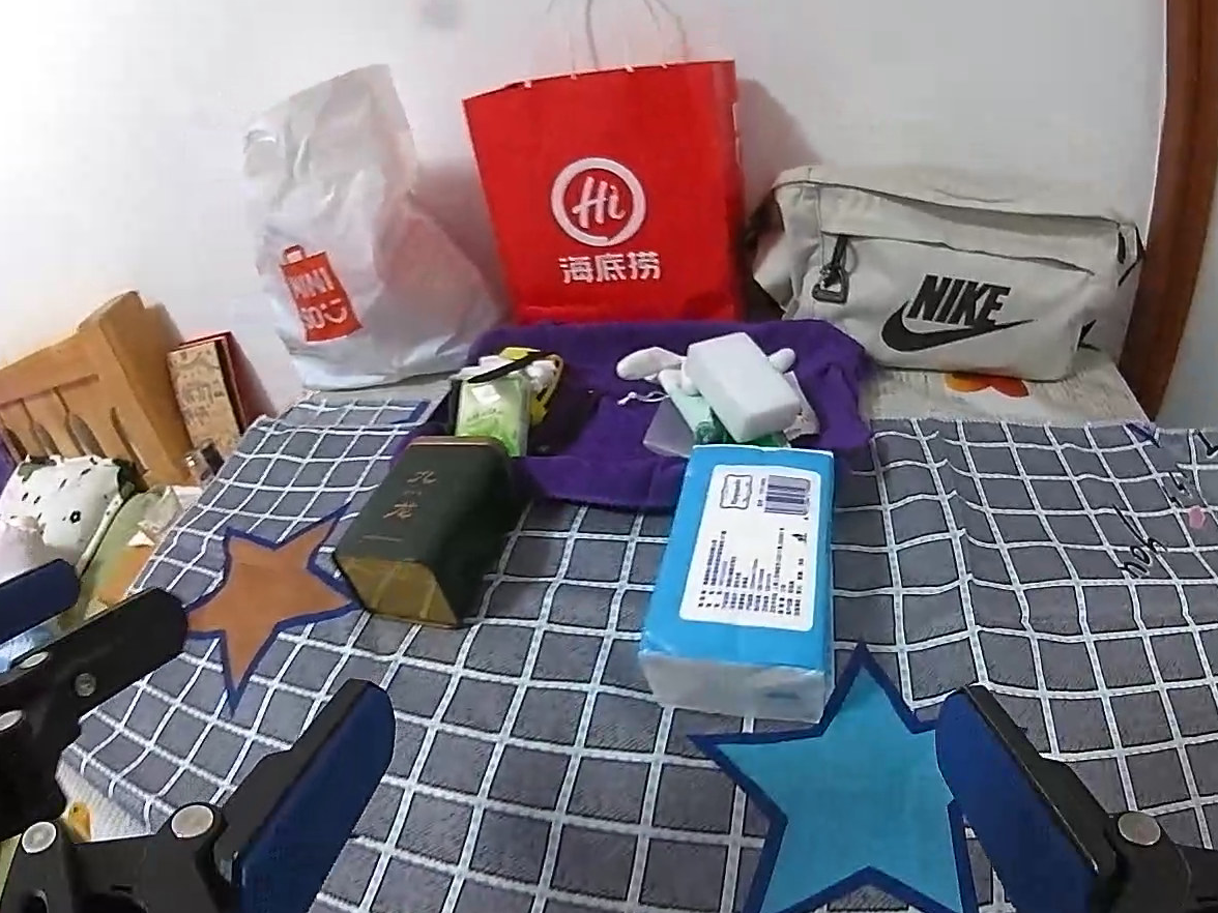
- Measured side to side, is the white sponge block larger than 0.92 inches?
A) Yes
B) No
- A
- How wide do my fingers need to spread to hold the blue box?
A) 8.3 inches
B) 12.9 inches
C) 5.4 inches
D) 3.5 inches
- D
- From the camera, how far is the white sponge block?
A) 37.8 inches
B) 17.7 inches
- B
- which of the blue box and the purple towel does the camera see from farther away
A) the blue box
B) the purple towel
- B
